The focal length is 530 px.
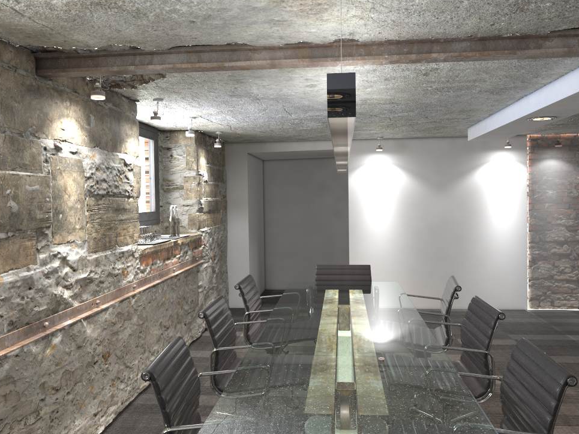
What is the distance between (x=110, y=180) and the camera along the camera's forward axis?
3.41 metres

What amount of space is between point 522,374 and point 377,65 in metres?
1.75

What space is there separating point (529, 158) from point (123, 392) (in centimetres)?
528

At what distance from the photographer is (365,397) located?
1.91m

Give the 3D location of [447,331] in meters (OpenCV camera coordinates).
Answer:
(1.03, 0.75, 3.48)

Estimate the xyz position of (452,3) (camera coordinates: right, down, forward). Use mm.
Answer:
(615, -806, 2000)

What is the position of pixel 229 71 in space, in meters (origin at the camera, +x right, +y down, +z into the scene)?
(-0.34, -0.83, 3.02)

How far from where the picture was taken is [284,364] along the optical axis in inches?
90.5

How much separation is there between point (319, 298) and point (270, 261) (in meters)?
4.50

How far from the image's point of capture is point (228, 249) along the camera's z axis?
6.93 metres

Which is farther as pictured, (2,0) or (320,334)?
(320,334)

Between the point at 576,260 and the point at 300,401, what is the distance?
431cm

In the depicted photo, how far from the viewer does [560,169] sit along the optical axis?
18.2 feet

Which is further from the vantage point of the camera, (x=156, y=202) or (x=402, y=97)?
(x=156, y=202)

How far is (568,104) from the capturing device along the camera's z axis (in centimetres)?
348

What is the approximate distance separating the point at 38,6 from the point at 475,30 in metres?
1.79

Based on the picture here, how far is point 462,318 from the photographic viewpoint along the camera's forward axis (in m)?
6.16

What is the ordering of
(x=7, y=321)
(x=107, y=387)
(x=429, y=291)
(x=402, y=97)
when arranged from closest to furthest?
(x=7, y=321) → (x=107, y=387) → (x=402, y=97) → (x=429, y=291)

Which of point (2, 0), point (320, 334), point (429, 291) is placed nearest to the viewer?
point (2, 0)

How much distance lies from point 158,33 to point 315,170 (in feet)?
19.4

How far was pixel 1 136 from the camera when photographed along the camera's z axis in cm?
234

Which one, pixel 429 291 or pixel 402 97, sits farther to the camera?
pixel 429 291

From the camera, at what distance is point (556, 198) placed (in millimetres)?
5637
